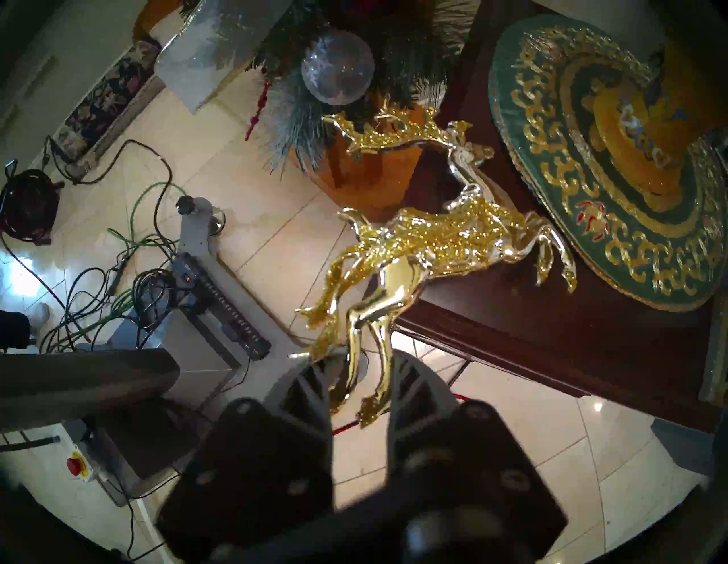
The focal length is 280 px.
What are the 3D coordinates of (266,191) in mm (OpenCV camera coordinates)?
(-315, -298, 918)

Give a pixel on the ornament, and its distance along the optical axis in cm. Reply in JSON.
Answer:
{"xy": [434, 243], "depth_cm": 11.2}

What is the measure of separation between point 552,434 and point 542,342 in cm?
89.6

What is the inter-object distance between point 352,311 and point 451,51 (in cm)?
28.3

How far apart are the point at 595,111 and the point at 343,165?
59.5cm

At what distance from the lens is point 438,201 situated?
0.153 meters

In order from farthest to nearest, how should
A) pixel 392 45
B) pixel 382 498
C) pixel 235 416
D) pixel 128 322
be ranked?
pixel 128 322 > pixel 392 45 > pixel 235 416 > pixel 382 498

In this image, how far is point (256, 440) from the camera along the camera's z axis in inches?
2.62

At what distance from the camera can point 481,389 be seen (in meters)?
0.778

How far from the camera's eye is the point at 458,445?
64mm

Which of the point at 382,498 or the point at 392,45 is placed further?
the point at 392,45

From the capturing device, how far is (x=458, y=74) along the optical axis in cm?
17.4

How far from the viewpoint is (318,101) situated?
1.019ft

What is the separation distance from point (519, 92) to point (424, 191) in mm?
100

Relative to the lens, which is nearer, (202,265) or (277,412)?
(277,412)

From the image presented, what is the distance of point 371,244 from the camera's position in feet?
0.366

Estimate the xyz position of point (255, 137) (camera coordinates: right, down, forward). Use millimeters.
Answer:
(-375, -513, 955)

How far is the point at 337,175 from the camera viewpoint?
671 mm
